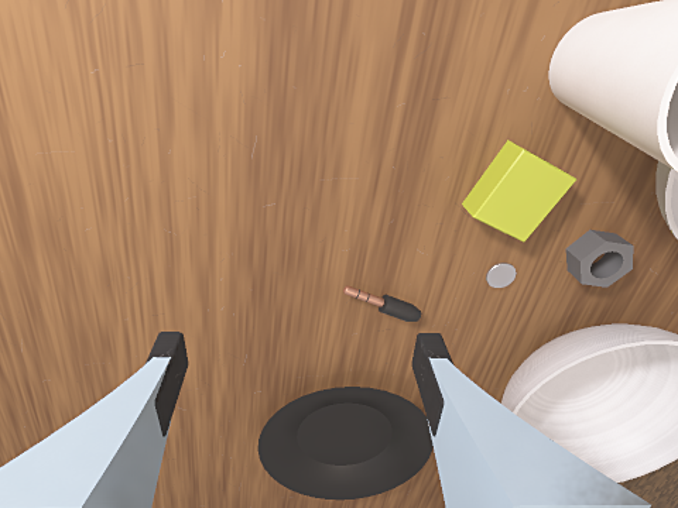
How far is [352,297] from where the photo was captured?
0.983 ft

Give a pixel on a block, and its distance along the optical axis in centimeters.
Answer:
[517, 192], 24.7 centimeters

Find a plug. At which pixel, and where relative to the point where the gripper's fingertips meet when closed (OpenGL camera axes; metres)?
(387, 305), offset (0.046, -0.002, -0.145)

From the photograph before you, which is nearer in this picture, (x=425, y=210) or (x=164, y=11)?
(x=164, y=11)

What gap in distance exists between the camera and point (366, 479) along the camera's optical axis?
389 mm

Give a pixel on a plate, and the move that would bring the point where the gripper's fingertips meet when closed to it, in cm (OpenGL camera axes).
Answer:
(345, 443), offset (1.9, -13.5, -22.7)

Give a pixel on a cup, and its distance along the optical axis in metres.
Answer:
(644, 69), 0.162 metres

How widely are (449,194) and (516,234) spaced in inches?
1.81

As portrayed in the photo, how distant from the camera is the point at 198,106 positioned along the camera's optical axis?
22.7cm

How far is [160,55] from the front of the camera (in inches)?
8.39

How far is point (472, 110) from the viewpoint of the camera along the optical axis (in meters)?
0.243

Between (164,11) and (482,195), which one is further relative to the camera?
(482,195)

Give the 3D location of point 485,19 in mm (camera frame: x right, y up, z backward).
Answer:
(74, 120, -220)

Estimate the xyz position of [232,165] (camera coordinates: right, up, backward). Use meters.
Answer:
(-0.063, 0.052, -0.245)

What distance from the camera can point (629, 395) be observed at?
0.357 meters

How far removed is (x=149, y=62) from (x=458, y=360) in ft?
0.966

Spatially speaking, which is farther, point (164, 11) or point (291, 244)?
point (291, 244)

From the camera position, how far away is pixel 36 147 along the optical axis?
0.229 metres

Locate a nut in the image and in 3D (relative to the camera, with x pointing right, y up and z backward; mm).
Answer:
[606,264], at (178, -7, -295)

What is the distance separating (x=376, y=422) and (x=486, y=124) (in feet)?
0.827

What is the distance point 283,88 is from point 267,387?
22.9 cm

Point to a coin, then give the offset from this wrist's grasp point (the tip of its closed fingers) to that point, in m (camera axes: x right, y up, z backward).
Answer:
(500, 275), offset (0.124, 0.018, -0.153)

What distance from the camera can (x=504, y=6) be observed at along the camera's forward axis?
0.218 metres
